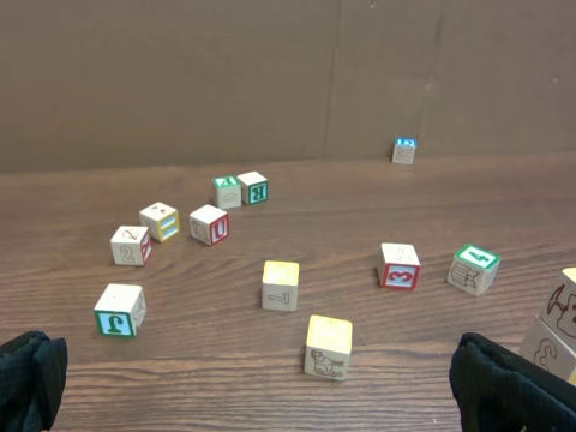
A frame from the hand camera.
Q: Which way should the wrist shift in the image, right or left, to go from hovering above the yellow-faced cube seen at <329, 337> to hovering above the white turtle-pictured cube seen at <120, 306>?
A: left
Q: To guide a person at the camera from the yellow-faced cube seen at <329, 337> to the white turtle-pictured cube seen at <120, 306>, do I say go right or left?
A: left
